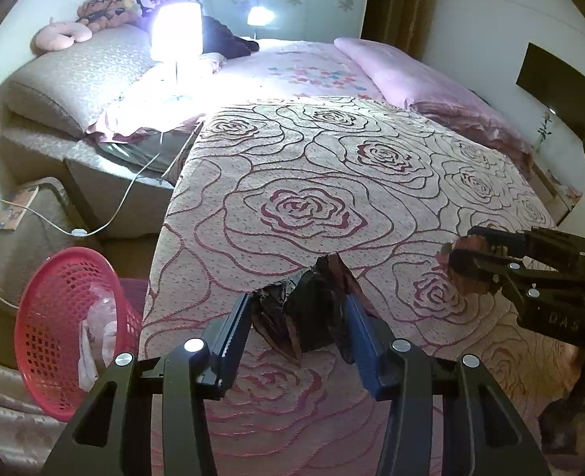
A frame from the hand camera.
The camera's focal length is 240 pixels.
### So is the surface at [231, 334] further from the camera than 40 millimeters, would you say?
yep

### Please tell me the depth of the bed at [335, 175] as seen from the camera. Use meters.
0.224 meters

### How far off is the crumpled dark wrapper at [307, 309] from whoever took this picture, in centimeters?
11.0 centimeters

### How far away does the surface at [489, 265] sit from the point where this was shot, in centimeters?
11.2 centimeters

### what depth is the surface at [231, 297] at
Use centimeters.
14.4 centimeters

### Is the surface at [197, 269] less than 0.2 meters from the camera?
yep

